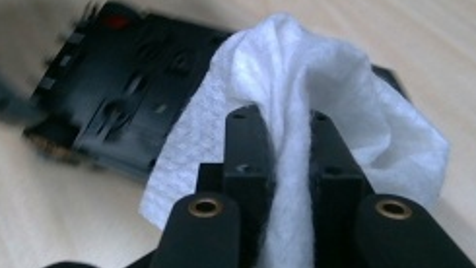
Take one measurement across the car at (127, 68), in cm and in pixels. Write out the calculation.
Physical size ≈ 6.3 cm
Endpoints: (79, 154), (158, 16)
Size in the image = sqrt((158 - 79)^2 + (154 - 16)^2) = 159 px
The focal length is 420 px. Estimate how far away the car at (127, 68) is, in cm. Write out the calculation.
Distance from the camera = focal length * physical size / size in the image = 420 * 6.3 / 159 = 16.6 cm
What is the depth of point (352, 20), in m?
0.212
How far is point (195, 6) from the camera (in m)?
0.232
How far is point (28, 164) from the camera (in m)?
0.183
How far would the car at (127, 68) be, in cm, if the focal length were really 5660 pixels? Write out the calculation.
Distance from the camera = focal length * physical size / size in the image = 5660 * 6.3 / 159 = 224.3 cm
